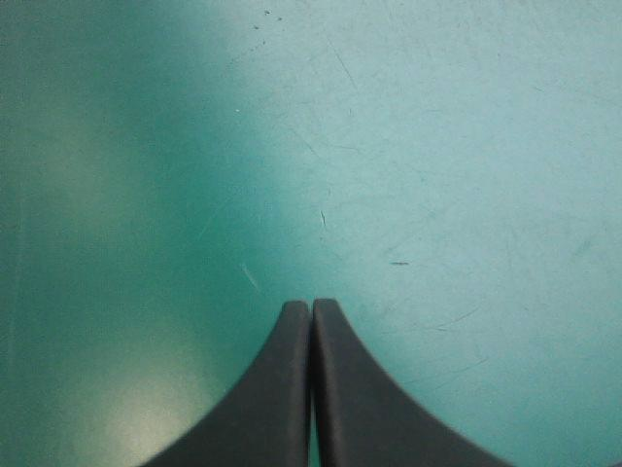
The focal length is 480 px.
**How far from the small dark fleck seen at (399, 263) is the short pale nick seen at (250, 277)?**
0.087 m

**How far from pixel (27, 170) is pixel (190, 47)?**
0.134 m

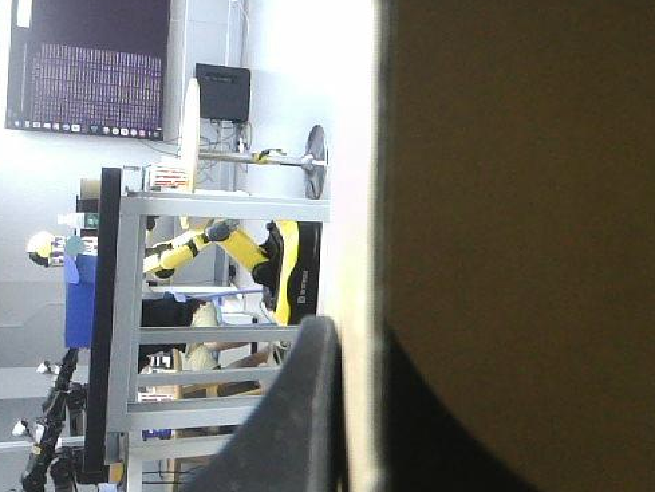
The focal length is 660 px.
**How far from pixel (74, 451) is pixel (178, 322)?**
2.627 m

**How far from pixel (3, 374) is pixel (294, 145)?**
3.274 m

